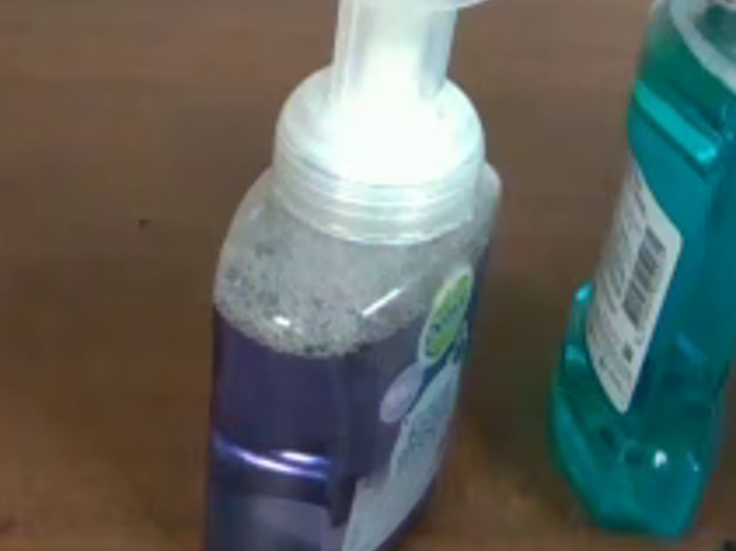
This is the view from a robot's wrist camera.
Depth-wise, which is further back, the spot at (378,482) or the spot at (179,200)?
The spot at (179,200).
The spot at (158,406) is it farther from camera than the spot at (315,217)? Yes or no?
Yes.
Has the spot at (654,493) got more than 600 mm of space between it and the camera? Yes or no?
No.
Can you tell how far the spot at (130,371) is from the camera?
344 mm.
How far back from the lens is the spot at (88,259)?
384 mm.
